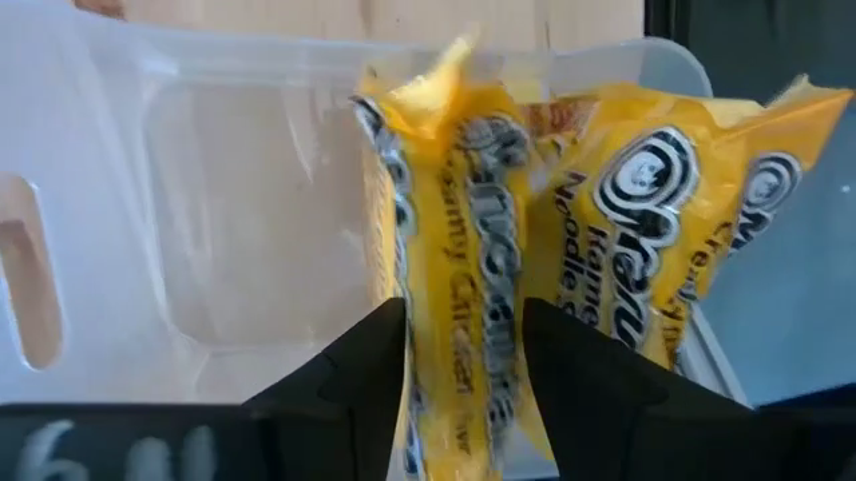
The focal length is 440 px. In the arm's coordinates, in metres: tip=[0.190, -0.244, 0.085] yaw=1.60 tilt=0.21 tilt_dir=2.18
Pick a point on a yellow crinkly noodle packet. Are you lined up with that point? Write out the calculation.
Yellow crinkly noodle packet: at (455, 267)
Where the gripper would land: (470, 319)
Gap right in the image: about -0.007 m
Gap up in the image: about 0.018 m
Image right, in the arm's axes = (cos(yaw), sin(yaw)) = (cos(1.60), sin(1.60)) = (-0.029, 1.000)
Image up, in the arm's axes = (-sin(yaw), cos(yaw)) = (-1.000, -0.029)
Move = gap right * image right + gap up * image up = -0.007 * (-0.029, 1.000) + 0.018 * (-1.000, -0.029) = (-0.018, -0.008) m
Target = tip + move = (0.190, -0.244) + (-0.018, -0.008) = (0.172, -0.252) m
Length of the move = sqrt((-0.018)^2 + (-0.008)^2) = 0.01970 m
Lined up (within 0.02 m)? 0.01970 < 0.02, so yes
